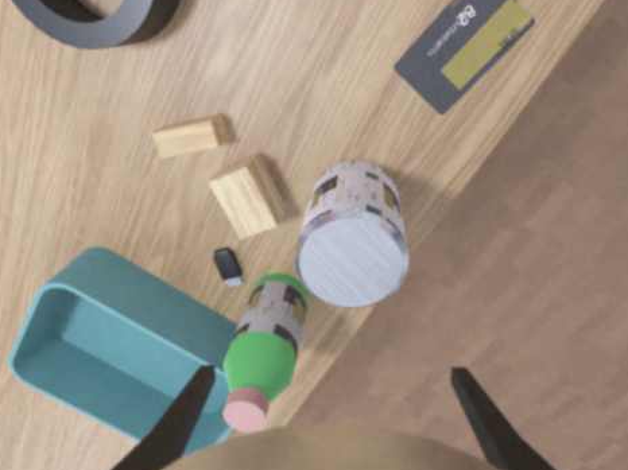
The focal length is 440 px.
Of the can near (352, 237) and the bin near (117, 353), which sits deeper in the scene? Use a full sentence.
In this photo, of the can near (352, 237) and the bin near (117, 353), the more distant one is the bin.
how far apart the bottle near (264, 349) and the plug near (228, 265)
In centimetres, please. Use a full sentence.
The straight-line distance between the bottle near (264, 349) and the plug near (228, 265) is 11.0cm.
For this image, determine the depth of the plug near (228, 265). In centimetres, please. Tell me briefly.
The plug near (228, 265) is at a depth of 41.6cm.
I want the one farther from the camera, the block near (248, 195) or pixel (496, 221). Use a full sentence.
Of the block near (248, 195) and pixel (496, 221), the one sitting further away is pixel (496, 221).
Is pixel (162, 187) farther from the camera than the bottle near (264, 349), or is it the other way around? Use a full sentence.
Given pixel (162, 187) and the bottle near (264, 349), the farther one from the lens is pixel (162, 187).
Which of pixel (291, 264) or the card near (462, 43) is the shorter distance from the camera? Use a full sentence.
Of pixel (291, 264) and the card near (462, 43), the lower depth value goes to the card near (462, 43).
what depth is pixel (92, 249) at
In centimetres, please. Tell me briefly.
Measured from the camera, pixel (92, 249) is 42.7cm away.
